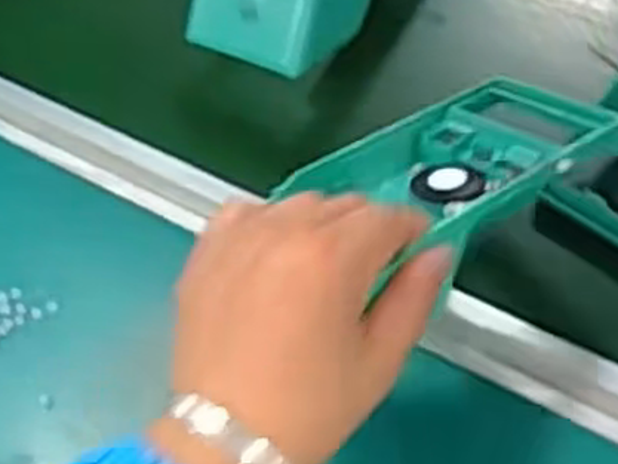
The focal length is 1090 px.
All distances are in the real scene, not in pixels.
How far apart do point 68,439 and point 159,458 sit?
14.5 centimetres

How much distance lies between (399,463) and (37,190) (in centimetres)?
24.8

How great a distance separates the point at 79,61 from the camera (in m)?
0.655

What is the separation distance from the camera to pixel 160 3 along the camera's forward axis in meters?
0.690

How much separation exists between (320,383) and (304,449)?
0.024m

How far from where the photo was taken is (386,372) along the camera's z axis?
38.7 centimetres

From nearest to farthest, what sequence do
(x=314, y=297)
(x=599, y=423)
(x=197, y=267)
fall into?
(x=314, y=297) < (x=197, y=267) < (x=599, y=423)

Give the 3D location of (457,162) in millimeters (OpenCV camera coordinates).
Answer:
(68, -32, 495)

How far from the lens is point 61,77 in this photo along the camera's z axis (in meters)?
0.645

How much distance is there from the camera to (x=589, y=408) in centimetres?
46.0

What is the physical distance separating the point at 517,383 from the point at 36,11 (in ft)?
1.288

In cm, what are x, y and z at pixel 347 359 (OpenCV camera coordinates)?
(1.3, 4.3, 37.3)

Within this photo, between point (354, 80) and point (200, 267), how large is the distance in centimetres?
25.5

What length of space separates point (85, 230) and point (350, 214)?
21.2 cm

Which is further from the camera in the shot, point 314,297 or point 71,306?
point 71,306

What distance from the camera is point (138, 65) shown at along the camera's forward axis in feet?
2.132

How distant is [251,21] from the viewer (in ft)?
1.964

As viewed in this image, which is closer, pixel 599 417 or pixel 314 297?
pixel 314 297

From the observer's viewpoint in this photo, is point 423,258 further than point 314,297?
Yes

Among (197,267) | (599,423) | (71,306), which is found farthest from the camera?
(71,306)

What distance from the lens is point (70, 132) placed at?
23.58 inches

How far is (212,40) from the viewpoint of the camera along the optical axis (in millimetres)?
614

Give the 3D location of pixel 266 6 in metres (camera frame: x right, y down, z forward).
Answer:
(-0.022, -0.121, 0.597)
